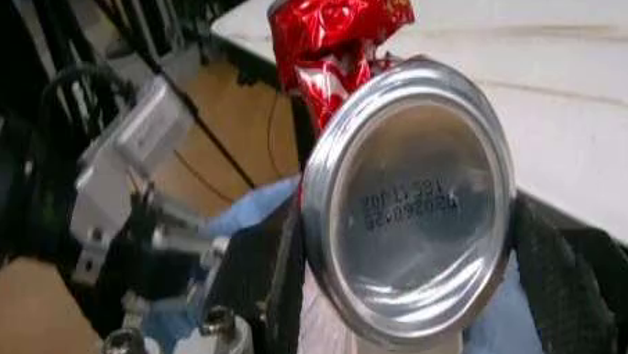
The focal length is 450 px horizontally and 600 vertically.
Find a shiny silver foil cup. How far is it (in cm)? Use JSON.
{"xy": [409, 189], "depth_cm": 13.4}
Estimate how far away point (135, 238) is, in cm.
26.0
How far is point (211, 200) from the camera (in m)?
1.829
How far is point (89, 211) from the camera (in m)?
0.243
